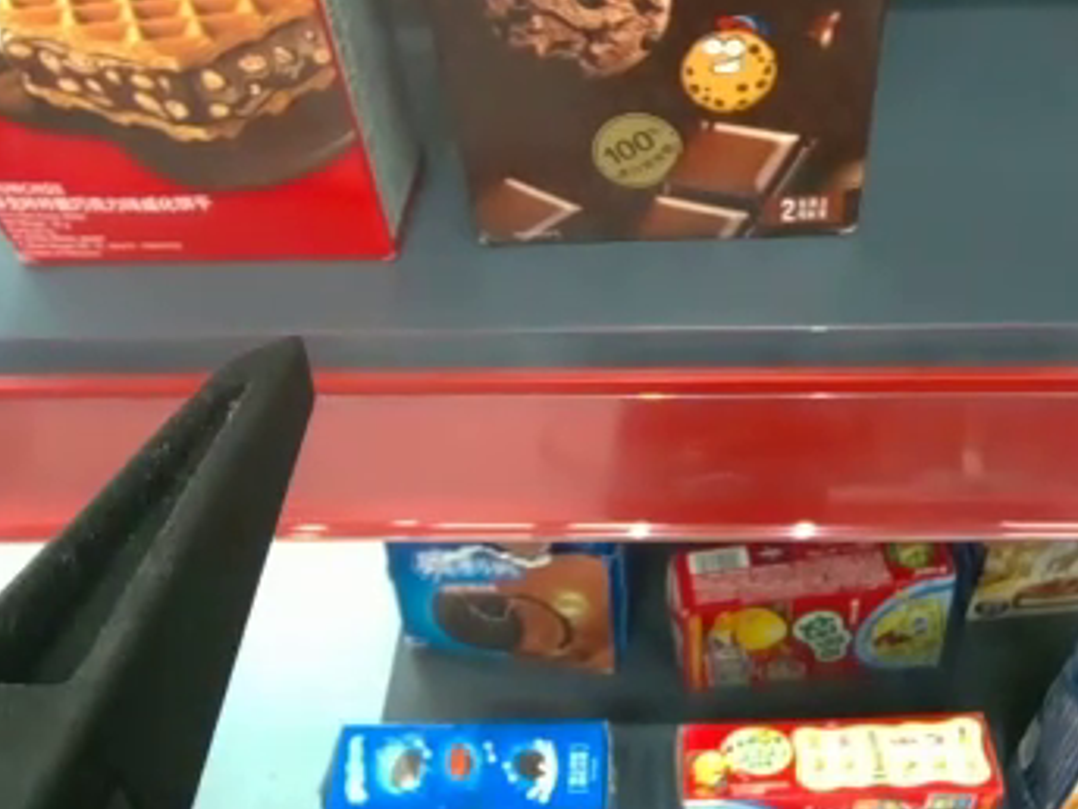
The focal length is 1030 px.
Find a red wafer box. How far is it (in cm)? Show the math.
Location: (825, 788)
Edge pixels: (685, 796), (1001, 786)
Apparent span = √((1001 − 685)² + (796 − 786)²) = 316 px
True span ≈ 13.8 cm
Distance from the camera = focal length × true span / apparent span = 1030 × 13.8 / 316 = 45.0 cm
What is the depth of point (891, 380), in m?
0.203
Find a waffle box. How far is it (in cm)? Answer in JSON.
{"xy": [130, 32], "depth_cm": 18.5}
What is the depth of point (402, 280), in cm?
22.2
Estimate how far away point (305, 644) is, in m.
0.583
